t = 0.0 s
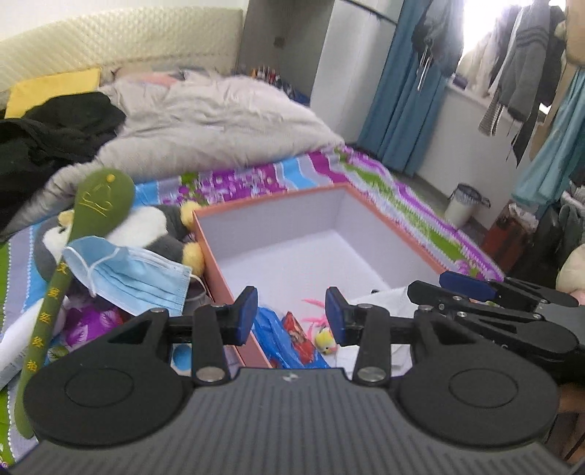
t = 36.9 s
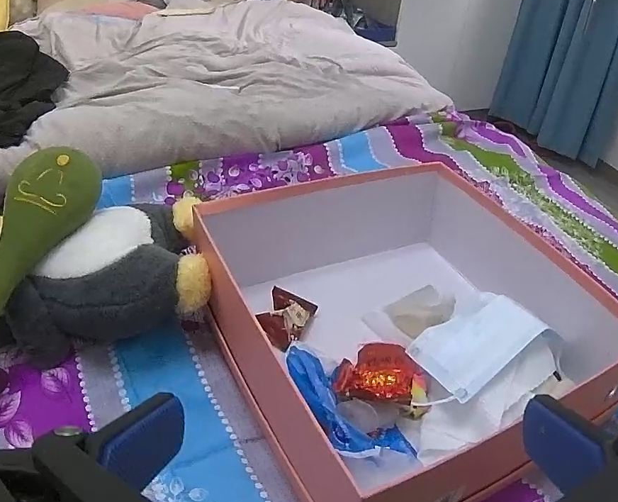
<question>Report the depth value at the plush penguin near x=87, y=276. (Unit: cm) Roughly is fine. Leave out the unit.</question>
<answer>45</answer>
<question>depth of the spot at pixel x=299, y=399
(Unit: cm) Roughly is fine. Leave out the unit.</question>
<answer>33</answer>
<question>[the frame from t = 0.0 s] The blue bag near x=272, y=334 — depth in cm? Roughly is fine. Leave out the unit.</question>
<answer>33</answer>
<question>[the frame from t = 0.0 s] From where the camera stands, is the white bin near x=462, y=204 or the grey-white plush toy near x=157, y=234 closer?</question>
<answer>grey-white plush toy</answer>
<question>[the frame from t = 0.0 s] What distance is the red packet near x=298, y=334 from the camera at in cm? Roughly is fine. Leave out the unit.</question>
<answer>38</answer>
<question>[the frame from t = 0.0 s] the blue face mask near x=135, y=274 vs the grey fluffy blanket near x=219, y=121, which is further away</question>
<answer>grey fluffy blanket</answer>
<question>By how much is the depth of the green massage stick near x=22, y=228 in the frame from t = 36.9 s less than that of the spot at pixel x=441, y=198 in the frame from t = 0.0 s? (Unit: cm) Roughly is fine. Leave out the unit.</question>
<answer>164</answer>
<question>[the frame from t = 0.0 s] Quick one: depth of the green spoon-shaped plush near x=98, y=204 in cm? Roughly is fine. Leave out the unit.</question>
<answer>32</answer>
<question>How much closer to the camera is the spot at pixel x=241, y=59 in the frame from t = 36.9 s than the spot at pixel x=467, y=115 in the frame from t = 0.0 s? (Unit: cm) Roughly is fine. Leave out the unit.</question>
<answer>65</answer>
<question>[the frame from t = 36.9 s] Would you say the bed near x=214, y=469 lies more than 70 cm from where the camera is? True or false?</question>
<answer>false</answer>
